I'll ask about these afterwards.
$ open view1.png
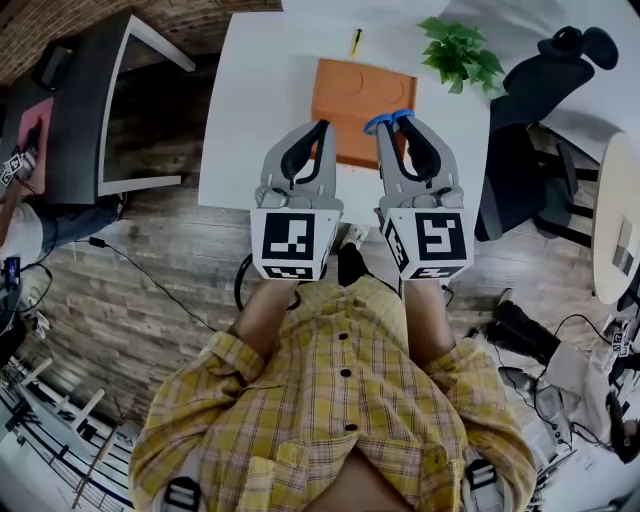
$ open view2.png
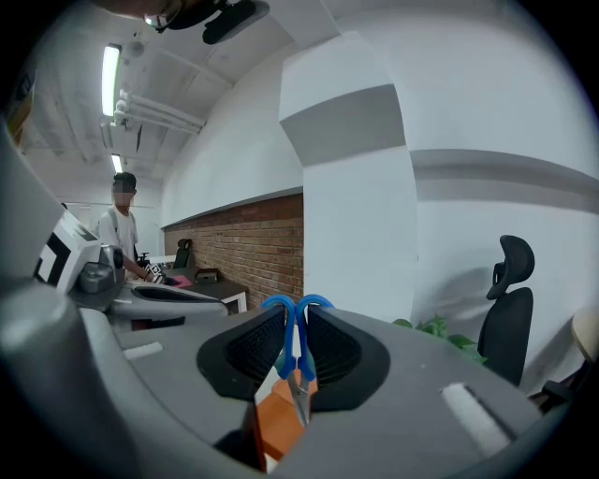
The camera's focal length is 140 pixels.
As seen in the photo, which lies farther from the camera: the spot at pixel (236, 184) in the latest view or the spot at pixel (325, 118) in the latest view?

spot at pixel (236, 184) in the latest view

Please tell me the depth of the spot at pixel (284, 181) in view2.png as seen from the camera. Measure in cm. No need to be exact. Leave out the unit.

70

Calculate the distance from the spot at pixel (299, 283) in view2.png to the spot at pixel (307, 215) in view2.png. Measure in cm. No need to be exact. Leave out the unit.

47

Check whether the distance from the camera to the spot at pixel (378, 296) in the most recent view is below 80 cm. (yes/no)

yes

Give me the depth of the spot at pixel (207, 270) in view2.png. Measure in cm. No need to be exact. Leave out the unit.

126

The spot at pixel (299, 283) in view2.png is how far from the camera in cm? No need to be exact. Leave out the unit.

85

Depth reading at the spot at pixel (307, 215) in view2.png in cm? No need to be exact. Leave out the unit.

58

